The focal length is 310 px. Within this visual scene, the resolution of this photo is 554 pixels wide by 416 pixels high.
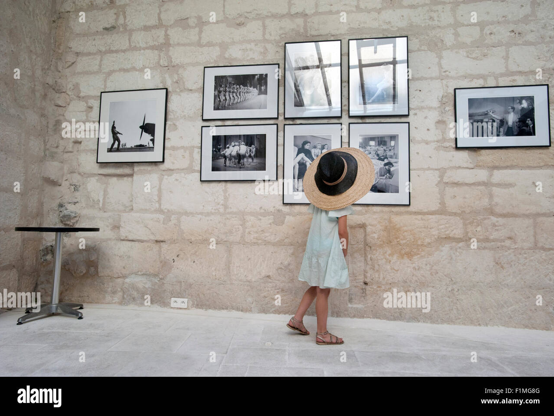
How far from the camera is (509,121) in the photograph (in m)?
3.06

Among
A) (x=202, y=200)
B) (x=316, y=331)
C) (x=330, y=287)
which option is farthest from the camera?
(x=202, y=200)

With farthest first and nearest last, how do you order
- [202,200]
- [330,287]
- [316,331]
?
[202,200] > [316,331] > [330,287]

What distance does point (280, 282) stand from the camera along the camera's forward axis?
128 inches

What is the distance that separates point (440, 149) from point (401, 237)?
964mm

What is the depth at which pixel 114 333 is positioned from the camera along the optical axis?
264cm

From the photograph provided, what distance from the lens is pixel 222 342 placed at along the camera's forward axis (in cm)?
249

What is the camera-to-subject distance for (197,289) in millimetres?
3369

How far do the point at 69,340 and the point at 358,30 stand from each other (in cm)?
395

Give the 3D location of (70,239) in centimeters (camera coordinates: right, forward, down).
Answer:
(-240, 364, 36)

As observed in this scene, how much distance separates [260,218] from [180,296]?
1.21 m

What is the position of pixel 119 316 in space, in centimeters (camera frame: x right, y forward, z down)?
(-157, 312, 108)

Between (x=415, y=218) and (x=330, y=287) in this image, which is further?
(x=415, y=218)

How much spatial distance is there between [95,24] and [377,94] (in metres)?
3.40

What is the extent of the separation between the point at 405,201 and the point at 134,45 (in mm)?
3524

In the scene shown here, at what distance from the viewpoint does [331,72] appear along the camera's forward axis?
3.31m

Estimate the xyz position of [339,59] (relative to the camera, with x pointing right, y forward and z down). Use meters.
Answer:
(0.66, 3.31, -1.57)

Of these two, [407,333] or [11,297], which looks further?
[11,297]

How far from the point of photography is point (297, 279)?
10.6 feet

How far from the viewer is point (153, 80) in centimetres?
363

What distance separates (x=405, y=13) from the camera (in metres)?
3.27

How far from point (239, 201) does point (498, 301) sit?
107 inches
